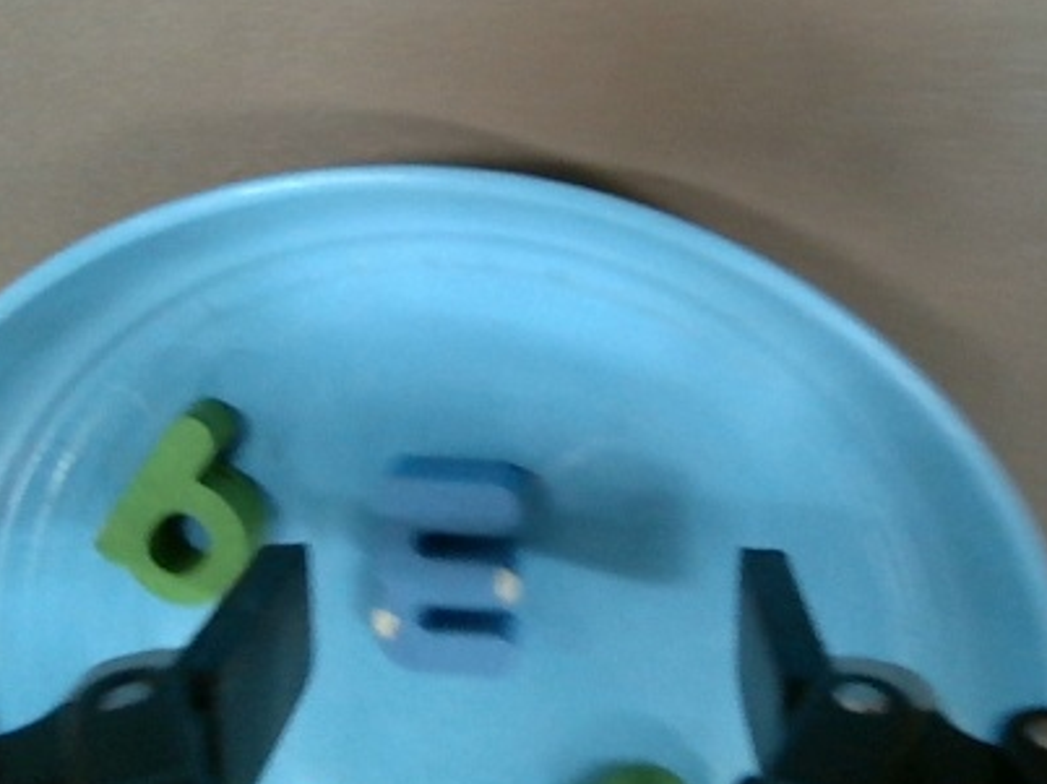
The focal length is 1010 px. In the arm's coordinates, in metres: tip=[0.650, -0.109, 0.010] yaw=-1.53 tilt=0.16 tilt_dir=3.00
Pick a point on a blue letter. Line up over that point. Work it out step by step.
Blue letter: at (451, 563)
Spot straight below the gripper: (524, 599)
Error right in the picture ≈ -0.011 m
Error up in the picture ≈ 0.008 m
Picture right, in the arm's axes = (cos(yaw), sin(yaw)) = (cos(-1.53), sin(-1.53)) = (0.041, -0.999)
Picture up, in the arm's axes = (-sin(yaw), cos(yaw)) = (0.999, 0.041)
Move = error right * picture right + error up * picture up = -0.011 * (0.041, -0.999) + 0.008 * (0.999, 0.041) = (0.008, 0.011) m
Target = tip + move = (0.650, -0.109) + (0.008, 0.011) = (0.658, -0.098) m
Distance to move = sqrt(0.008^2 + 0.011^2) = 0.014 m
Already lined up (within 0.02 m)? 0.014 < 0.02, so yes
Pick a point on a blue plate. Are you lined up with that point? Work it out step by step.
Blue plate: at (602, 313)
Spot straight below the gripper: (524, 599)
Error right in the picture ≈ 0.015 m
Error up in the picture ≈ 0.050 m
Picture right, in the arm's axes = (cos(yaw), sin(yaw)) = (cos(-1.53), sin(-1.53)) = (0.041, -0.999)
Picture up, in the arm's axes = (-sin(yaw), cos(yaw)) = (0.999, 0.041)
Move = error right * picture right + error up * picture up = 0.015 * (0.041, -0.999) + 0.050 * (0.999, 0.041) = (0.051, -0.013) m
Target = tip + move = (0.650, -0.109) + (0.051, -0.013) = (0.701, -0.122) m
Distance to move = sqrt(0.051^2 + (-0.013)^2) = 0.053 m
Lined up (within 0.02 m)? 0.053 >= 0.02, so no
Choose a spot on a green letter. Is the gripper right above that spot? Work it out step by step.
Green letter: at (181, 509)
Spot straight below the gripper: (524, 599)
Error right in the picture ≈ -0.055 m
Error up in the picture ≈ 0.018 m
Picture right, in the arm's axes = (cos(yaw), sin(yaw)) = (cos(-1.53), sin(-1.53)) = (0.041, -0.999)
Picture up, in the arm's axes = (-sin(yaw), cos(yaw)) = (0.999, 0.041)
Move = error right * picture right + error up * picture up = -0.055 * (0.041, -0.999) + 0.018 * (0.999, 0.041) = (0.016, 0.056) m
Target = tip + move = (0.650, -0.109) + (0.016, 0.056) = (0.666, -0.053) m
Distance to move = sqrt(0.016^2 + 0.056^2) = 0.058 m
Lined up (within 0.02 m)? 0.058 >= 0.02, so no
